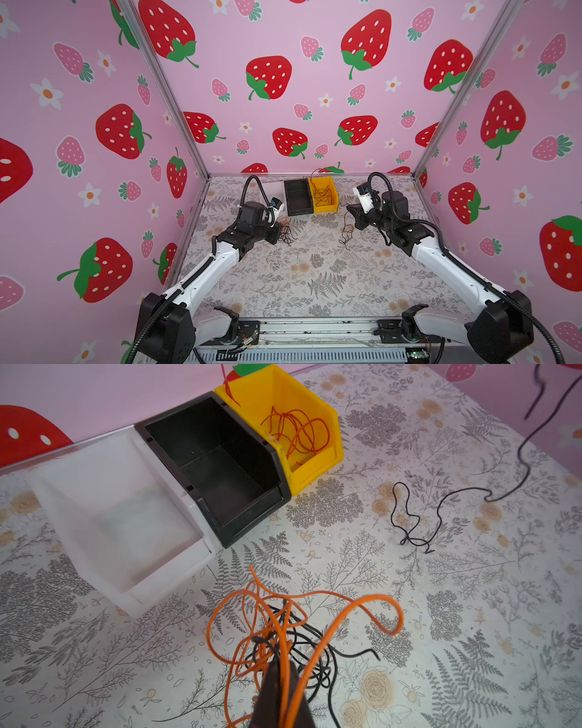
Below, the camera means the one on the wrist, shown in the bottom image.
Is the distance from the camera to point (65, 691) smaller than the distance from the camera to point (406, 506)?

Yes

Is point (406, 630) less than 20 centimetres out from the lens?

No

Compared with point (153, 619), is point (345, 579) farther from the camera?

Yes

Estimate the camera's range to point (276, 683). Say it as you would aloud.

Eight centimetres

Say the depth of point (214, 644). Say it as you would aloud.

Twenty-five centimetres

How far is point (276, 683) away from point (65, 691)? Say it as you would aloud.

Twenty-nine centimetres

